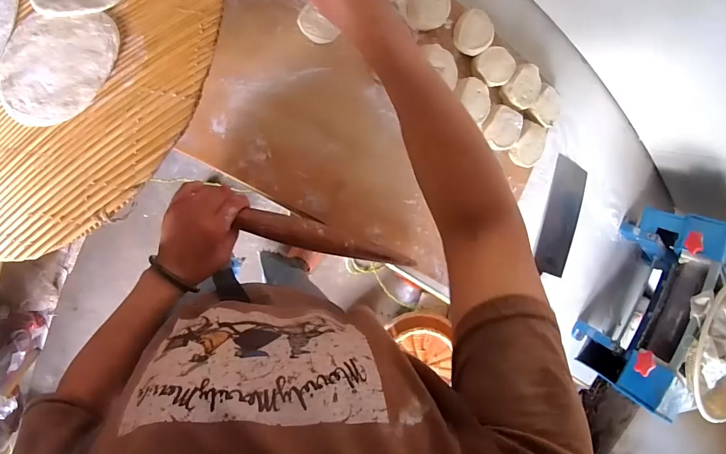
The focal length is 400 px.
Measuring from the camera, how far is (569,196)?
83.8 centimetres

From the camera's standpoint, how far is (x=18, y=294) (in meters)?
1.28

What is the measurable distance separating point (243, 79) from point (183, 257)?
25.5 centimetres

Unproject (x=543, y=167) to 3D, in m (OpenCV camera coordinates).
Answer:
(0.382, -0.126, 0.763)

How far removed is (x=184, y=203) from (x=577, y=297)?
931mm

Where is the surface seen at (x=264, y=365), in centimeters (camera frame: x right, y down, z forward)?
(-6.5, 9.4, 25.3)

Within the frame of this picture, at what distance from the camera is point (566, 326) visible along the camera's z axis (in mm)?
913

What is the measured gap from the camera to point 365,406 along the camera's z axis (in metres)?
0.22

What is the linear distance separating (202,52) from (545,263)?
2.546 feet

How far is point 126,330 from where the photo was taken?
0.38 meters

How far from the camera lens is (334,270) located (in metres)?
1.95

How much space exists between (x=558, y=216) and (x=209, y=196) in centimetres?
73.3

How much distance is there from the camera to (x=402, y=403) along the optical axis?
9.44 inches

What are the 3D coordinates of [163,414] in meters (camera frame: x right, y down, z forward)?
(-0.122, 0.119, 0.206)

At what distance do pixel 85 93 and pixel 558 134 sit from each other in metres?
0.84

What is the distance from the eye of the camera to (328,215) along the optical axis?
0.57 m

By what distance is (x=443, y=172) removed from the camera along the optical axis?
31.4 cm
